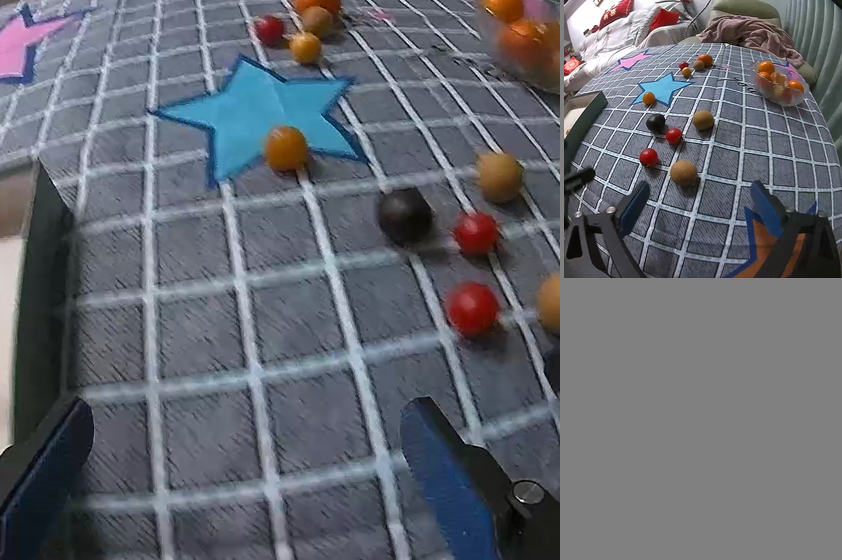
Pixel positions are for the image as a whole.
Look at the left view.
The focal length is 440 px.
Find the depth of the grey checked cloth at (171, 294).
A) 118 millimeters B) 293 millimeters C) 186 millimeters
C
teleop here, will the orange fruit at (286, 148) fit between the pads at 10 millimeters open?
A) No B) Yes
A
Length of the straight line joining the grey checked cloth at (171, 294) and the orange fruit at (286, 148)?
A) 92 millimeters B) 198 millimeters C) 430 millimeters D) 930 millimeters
A
